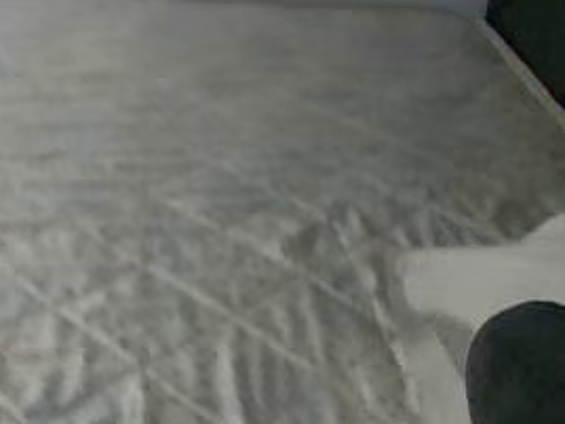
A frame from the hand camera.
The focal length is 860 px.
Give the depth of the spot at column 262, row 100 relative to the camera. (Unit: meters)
0.987 metres
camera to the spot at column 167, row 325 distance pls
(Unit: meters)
0.639 metres
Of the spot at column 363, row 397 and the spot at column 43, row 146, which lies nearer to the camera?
the spot at column 363, row 397
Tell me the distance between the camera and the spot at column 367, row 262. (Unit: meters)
0.752 metres
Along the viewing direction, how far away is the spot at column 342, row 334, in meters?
0.666 metres
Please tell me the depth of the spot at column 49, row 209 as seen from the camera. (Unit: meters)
0.749 metres
